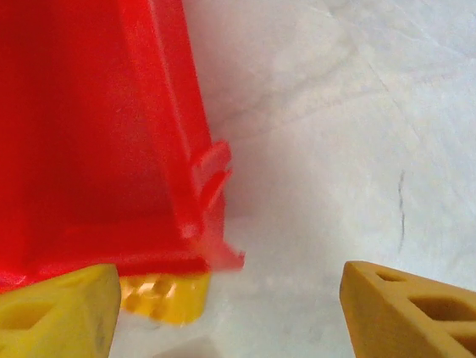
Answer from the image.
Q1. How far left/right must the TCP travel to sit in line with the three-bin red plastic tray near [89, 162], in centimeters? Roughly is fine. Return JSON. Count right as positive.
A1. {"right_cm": -8}

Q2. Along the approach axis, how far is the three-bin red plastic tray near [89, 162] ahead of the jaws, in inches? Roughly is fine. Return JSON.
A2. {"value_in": 4}

